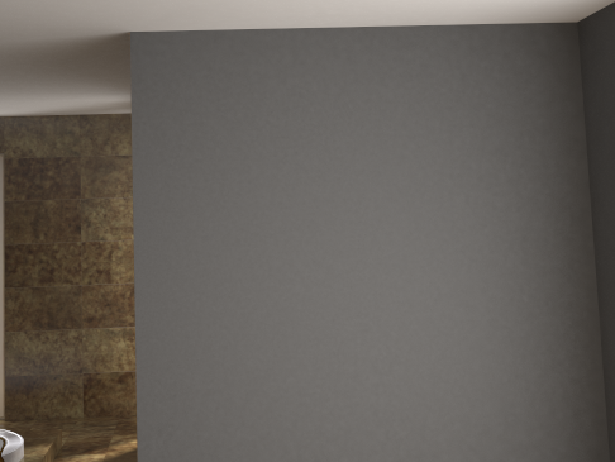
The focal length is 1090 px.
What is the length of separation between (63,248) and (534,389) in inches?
188

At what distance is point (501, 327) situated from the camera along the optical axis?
18.5 feet

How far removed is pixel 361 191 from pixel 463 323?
829 mm

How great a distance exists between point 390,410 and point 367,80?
1.65 meters

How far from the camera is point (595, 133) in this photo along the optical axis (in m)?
5.56

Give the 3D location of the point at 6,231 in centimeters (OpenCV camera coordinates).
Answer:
(-251, 0, 912)

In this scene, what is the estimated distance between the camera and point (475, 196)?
5632mm

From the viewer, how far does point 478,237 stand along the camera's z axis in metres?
5.63

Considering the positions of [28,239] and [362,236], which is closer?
[362,236]

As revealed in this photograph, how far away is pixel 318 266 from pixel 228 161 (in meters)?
0.69

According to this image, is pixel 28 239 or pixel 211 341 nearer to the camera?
pixel 211 341

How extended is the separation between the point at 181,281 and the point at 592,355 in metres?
2.10

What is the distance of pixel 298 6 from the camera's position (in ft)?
16.4

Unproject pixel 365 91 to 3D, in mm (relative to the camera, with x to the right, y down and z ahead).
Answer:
(296, -714, 5572)

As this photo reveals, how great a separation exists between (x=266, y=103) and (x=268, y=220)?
1.95ft

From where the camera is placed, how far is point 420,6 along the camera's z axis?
16.8 feet

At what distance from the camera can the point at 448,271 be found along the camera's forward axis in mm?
5616

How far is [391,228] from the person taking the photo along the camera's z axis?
220 inches

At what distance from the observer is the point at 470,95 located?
5.63 m

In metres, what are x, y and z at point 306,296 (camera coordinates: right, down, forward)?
(0.00, 0.32, 5.54)

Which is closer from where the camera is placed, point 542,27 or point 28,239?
point 542,27
